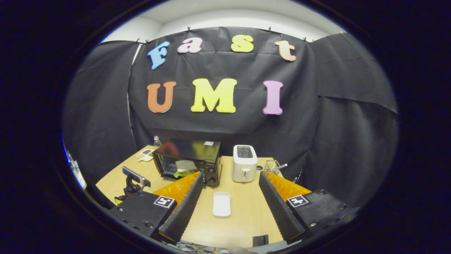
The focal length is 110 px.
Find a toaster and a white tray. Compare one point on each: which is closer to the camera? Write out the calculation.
Toaster: pixel (244, 163), depth ≈ 52.3 cm
White tray: pixel (221, 204), depth ≈ 39.0 cm
Compare the depths: 39.0 < 52.3
Closer to the camera: white tray
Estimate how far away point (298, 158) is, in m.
0.875
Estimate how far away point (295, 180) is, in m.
0.938
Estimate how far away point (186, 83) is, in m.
0.803
